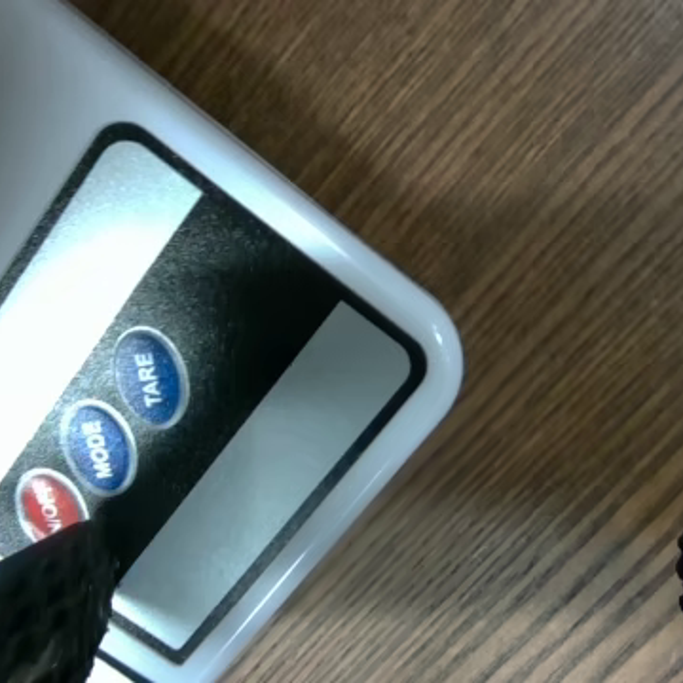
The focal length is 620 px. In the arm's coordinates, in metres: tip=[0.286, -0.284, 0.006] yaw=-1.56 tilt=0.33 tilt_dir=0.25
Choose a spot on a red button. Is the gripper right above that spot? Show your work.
Red button: pixel (52, 505)
Going straight down, the gripper lands at: (416, 515)
Offset right in the image: about -0.054 m
Offset up in the image: about 0.009 m
Image right, in the arm's axes = (cos(yaw), sin(yaw)) = (cos(-1.56), sin(-1.56)) = (0.011, -1.000)
Image up, in the arm's axes = (-sin(yaw), cos(yaw)) = (1.000, 0.011)
Move = offset right * image right + offset up * image up = -0.054 * (0.011, -1.000) + 0.009 * (1.000, 0.011) = (0.008, 0.054) m
New position = tip + move = (0.286, -0.284) + (0.008, 0.054) = (0.294, -0.230) m
Length of the move = sqrt(0.008^2 + 0.054^2) = 0.055 m
Lined up (within 0.02 m)? 0.055 >= 0.02, so no
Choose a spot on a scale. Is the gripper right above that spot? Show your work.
Scale: pixel (114, 338)
Going straight down, the gripper lands at: (416, 515)
Offset right in the image: about -0.042 m
Offset up in the image: about 0.034 m
Image right, in the arm's axes = (cos(yaw), sin(yaw)) = (cos(-1.56), sin(-1.56)) = (0.011, -1.000)
Image up, in the arm's axes = (-sin(yaw), cos(yaw)) = (1.000, 0.011)
Move = offset right * image right + offset up * image up = -0.042 * (0.011, -1.000) + 0.034 * (1.000, 0.011) = (0.034, 0.042) m
New position = tip + move = (0.286, -0.284) + (0.034, 0.042) = (0.320, -0.242) m
Length of the move = sqrt(0.034^2 + 0.042^2) = 0.054 m
Lined up (within 0.02 m)? 0.054 >= 0.02, so no
